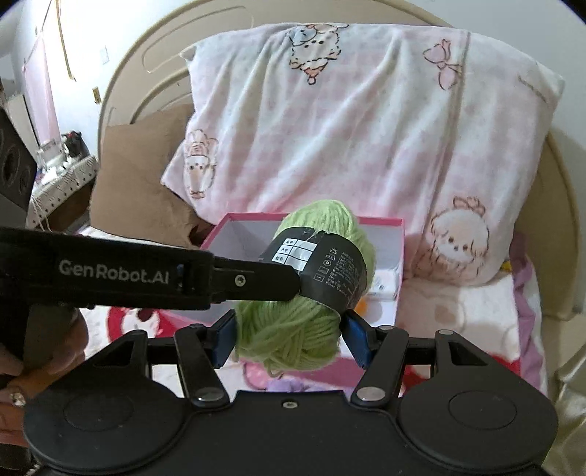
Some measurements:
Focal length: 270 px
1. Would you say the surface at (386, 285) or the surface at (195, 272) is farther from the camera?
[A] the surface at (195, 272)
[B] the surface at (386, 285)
B
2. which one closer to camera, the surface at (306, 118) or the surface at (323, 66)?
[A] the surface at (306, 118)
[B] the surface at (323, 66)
B
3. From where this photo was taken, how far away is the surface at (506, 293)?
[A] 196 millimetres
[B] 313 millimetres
B
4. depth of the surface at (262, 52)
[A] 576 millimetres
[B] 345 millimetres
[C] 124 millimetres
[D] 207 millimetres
B
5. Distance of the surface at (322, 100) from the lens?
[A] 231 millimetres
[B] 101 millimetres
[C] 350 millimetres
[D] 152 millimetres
C
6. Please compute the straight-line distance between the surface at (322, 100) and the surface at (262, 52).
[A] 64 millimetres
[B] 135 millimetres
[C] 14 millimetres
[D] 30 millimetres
B
